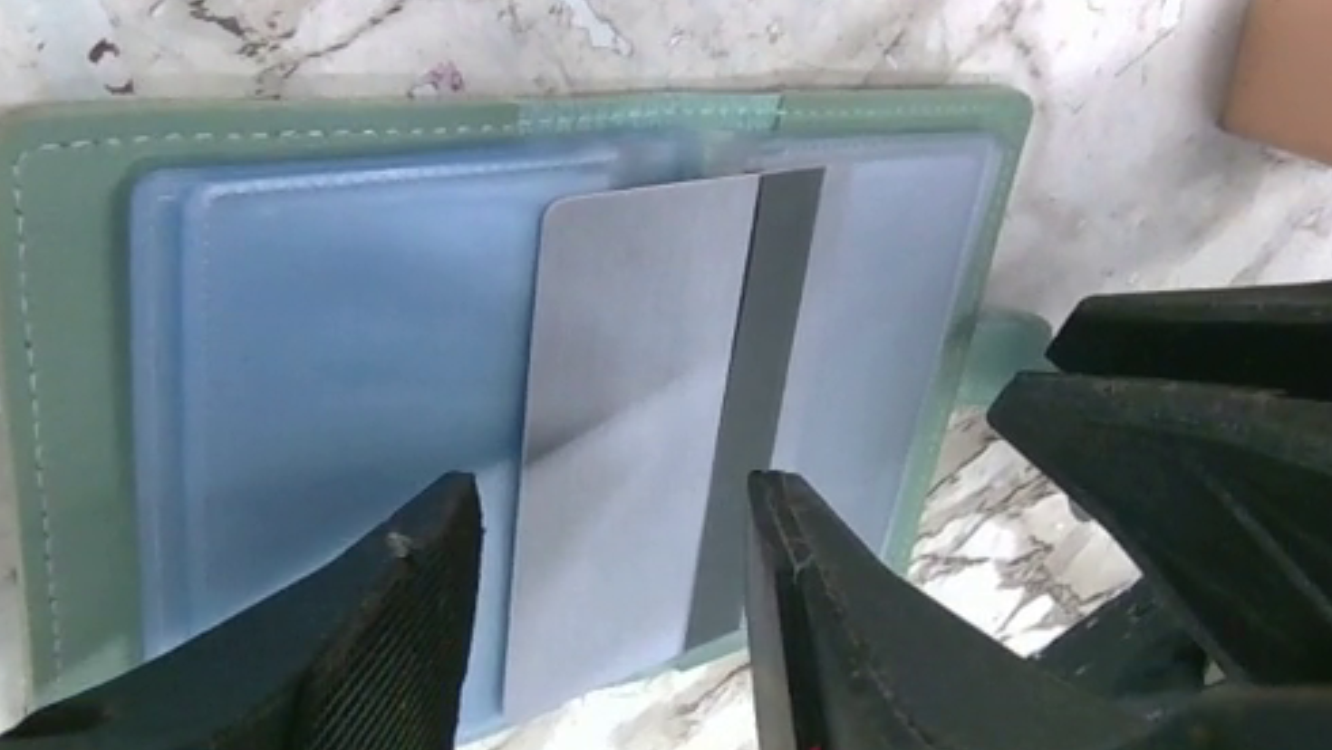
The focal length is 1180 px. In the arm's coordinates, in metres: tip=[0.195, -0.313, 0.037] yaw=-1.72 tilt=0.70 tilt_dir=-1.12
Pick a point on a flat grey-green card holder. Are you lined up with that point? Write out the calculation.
Flat grey-green card holder: at (322, 362)
Going straight down, the gripper lands at: (527, 420)
Offset right in the picture ≈ -0.027 m
Offset up in the picture ≈ 0.017 m
Picture right, in the arm's axes = (cos(yaw), sin(yaw)) = (cos(-1.72), sin(-1.72)) = (-0.149, -0.989)
Picture up, in the arm's axes = (-sin(yaw), cos(yaw)) = (0.989, -0.149)
Move = offset right × picture right + offset up × picture up = -0.027 × (-0.149, -0.989) + 0.017 × (0.989, -0.149) = (0.021, 0.024) m
Target = tip + move = (0.195, -0.313) + (0.021, 0.024) = (0.216, -0.289) m
Distance to move = √(0.021² + 0.024²) = 0.032 m
Lined up (within 0.02 m)? 0.032 ≥ 0.02, so no
